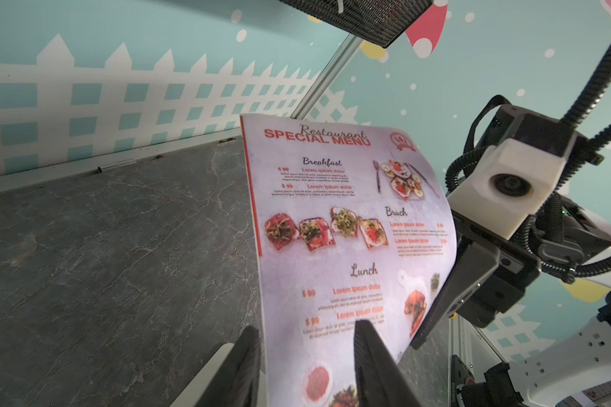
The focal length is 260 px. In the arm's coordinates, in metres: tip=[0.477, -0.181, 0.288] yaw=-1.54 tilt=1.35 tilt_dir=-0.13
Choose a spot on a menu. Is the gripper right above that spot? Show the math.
Menu: at (354, 225)
Where the gripper would land: (285, 352)
Offset right in the picture ≈ 0.022 m
Offset up in the picture ≈ 0.055 m
Picture right, in the arm's axes = (cos(yaw), sin(yaw)) = (cos(-1.54), sin(-1.54)) = (0.031, -1.000)
Picture up, in the arm's axes = (-sin(yaw), cos(yaw)) = (1.000, 0.031)
Move = offset right · picture right + offset up · picture up = 0.022 · (0.031, -1.000) + 0.055 · (1.000, 0.031) = (0.056, -0.020) m
Goal = tip + move = (0.477, -0.181) + (0.056, -0.020) = (0.533, -0.201) m
Distance to move = √(0.056² + (-0.020)²) = 0.059 m
Lined up (within 0.02 m)? 0.059 ≥ 0.02, so no
